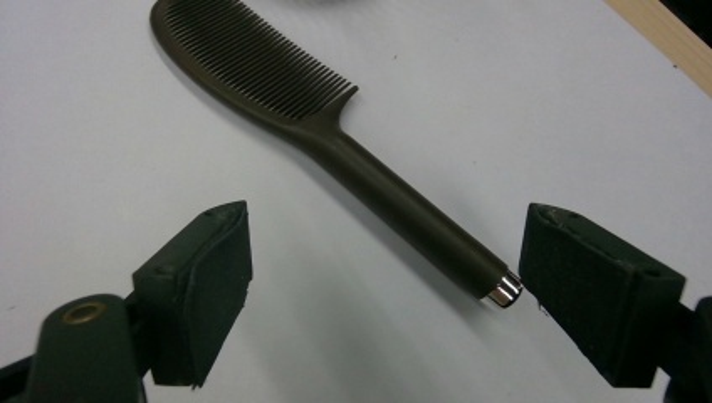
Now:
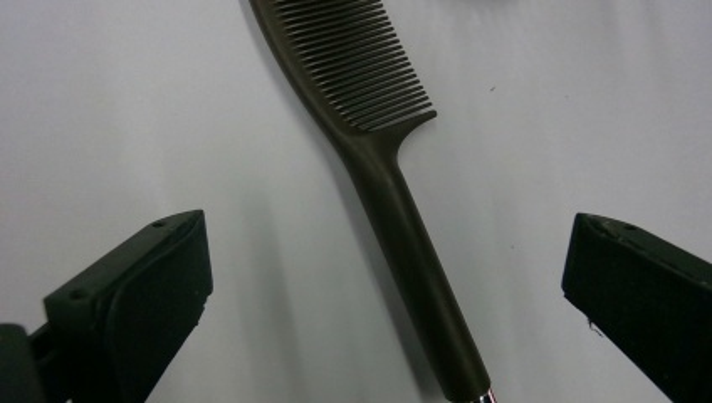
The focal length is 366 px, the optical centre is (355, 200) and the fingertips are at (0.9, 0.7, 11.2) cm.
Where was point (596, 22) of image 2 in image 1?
out of view
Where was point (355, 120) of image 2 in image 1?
[291, 111]
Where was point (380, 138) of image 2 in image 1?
[319, 116]
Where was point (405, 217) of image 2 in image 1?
[371, 167]
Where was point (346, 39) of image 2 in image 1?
[249, 52]
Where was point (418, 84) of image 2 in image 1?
[330, 70]
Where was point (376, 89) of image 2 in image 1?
[298, 85]
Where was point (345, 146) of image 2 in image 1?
[292, 133]
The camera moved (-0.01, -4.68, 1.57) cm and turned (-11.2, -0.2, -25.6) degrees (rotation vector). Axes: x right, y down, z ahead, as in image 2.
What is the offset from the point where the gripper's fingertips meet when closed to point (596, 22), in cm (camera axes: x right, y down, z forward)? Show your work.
Match in image 1: out of view, so can't triangulate
Depth ≈ 18.4 cm
Right of the camera ≈ 12.3 cm
Down from the camera ≈ -9.1 cm
Offset = (right, down, depth) − fingertips = (12.3, -9.1, 18.4) − (0.9, 0.7, 11.2) = (11.4, -9.8, 7.2) cm
Would closing now pinch that exact spot? no
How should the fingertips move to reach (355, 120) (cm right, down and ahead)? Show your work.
Match in image 1: (291, 111)
Lens distortion: small
Corrected for the turn = (291, 111) rotated by (11.2, 0.2, 25.6) degrees = (352, 12)
Parallax in y = 12 − 120 = -108 px
Pixels from centre = 12 − 200 = -188 px
Depth = (focal length × move down − pixels from centre × move ahead) ÷ parallax = (366 × (-4.68) − (-188) × 1.57) ÷ (-108) = (-1712.88 − (-295.16)) ÷ (-108) = -1417.72 ÷ (-108) = 13.1 cm
Right of the camera = (x − centre x) × depth ÷ focal length = (355 − 355) × 13.1 ÷ 366 = 0.0 cm
Down from the camera = (y − centre y) × depth ÷ focal length = (120 − 200) × 13.1 ÷ 366 = -2.9 cm
Offset = (right, down, depth) − fingertips = (0.0, -2.9, 13.1) − (0.9, 0.7, 11.2) = (-0.9, -3.6, 1.9) cm
Would closing now pinch that exact spot? no
